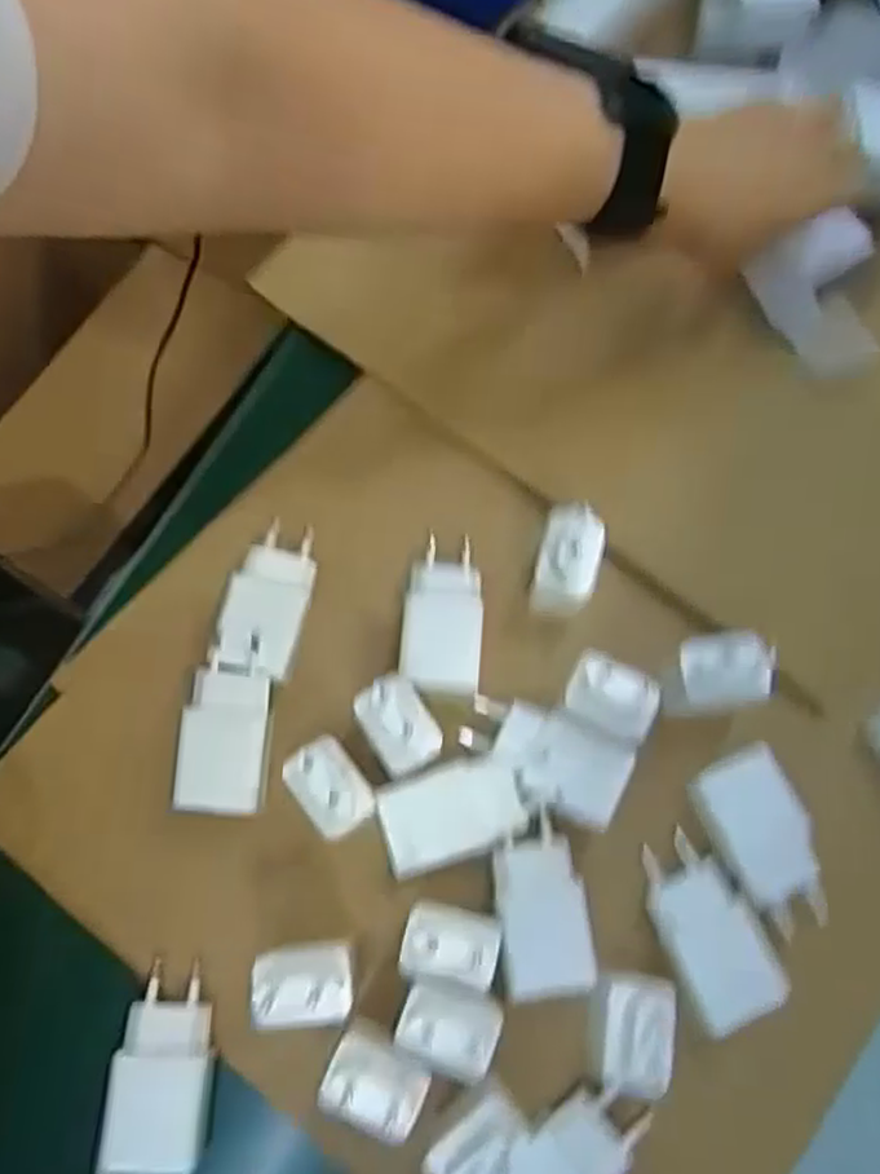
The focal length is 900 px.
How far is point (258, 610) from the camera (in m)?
0.43
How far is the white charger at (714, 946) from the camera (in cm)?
41.2
